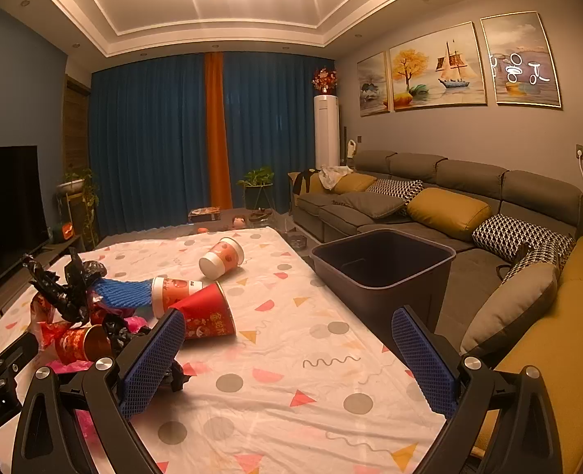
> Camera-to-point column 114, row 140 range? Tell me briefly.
2.54 m from the camera.
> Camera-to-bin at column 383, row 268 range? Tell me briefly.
0.58 m from the camera.
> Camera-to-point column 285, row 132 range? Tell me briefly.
3.30 m from the camera.
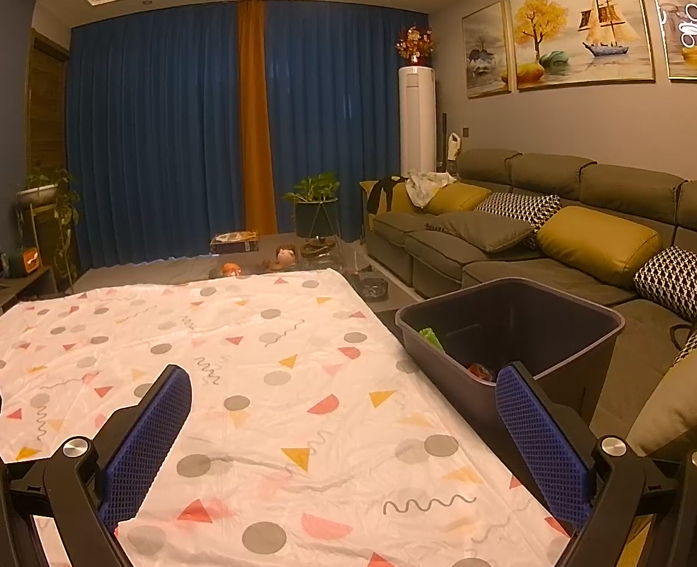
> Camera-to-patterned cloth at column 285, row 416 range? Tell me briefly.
0.36 m from the camera.
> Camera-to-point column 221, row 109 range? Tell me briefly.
2.91 m from the camera.
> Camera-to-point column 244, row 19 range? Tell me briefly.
2.68 m from the camera.
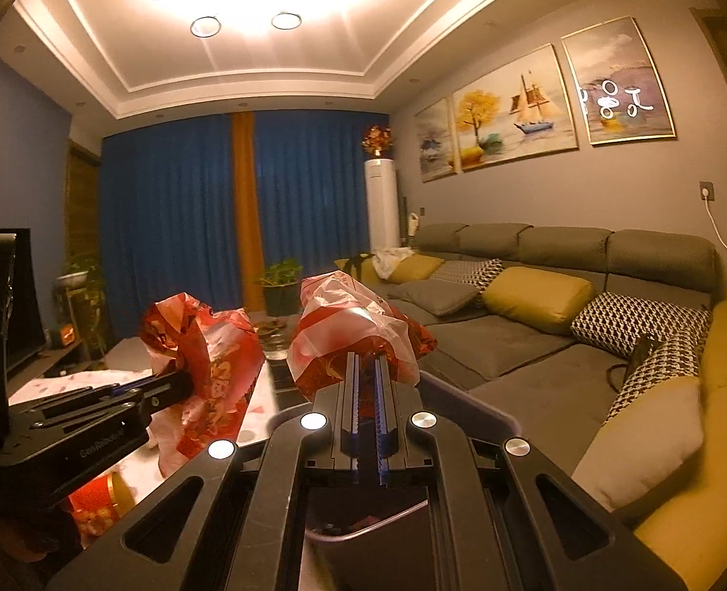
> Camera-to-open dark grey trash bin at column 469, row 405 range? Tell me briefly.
0.31 m from the camera.
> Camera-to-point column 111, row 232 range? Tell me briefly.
2.38 m from the camera.
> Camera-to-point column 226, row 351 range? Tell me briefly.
0.17 m from the camera.
